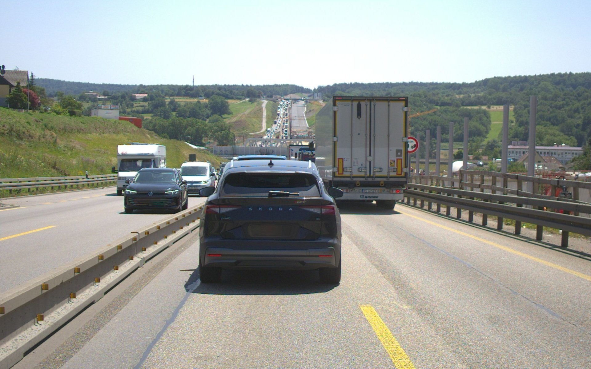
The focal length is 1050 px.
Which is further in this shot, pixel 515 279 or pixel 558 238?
pixel 558 238

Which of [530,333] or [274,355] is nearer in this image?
[274,355]

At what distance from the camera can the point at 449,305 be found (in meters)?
11.8

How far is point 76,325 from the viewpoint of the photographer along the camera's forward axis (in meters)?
10.1

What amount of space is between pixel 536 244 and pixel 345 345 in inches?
509

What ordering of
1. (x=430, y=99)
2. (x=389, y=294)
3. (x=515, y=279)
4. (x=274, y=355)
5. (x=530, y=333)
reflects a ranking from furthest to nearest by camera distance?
(x=430, y=99)
(x=515, y=279)
(x=389, y=294)
(x=530, y=333)
(x=274, y=355)

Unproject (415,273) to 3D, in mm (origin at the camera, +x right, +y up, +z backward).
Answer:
(1774, -1337, -15307)

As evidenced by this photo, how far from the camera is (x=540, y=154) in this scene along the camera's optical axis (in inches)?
1651

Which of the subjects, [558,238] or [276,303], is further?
[558,238]

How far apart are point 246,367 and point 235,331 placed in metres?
1.86

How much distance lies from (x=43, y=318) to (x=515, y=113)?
39916 mm

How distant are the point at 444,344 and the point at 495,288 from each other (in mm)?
4612

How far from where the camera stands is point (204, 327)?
999 cm

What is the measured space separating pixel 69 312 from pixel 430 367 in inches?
143

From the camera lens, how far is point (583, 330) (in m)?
10.1

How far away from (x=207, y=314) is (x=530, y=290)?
462 centimetres

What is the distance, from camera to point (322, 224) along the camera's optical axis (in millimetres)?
12489

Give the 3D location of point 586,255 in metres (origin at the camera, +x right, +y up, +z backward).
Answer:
(5.23, -1.32, -18.82)

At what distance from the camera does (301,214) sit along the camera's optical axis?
12.5 m

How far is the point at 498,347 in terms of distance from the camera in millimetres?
9058

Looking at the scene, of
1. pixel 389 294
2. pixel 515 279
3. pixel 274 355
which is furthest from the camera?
pixel 515 279

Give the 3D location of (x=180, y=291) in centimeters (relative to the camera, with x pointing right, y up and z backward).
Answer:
(-136, -134, -1275)

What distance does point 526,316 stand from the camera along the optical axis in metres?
11.2
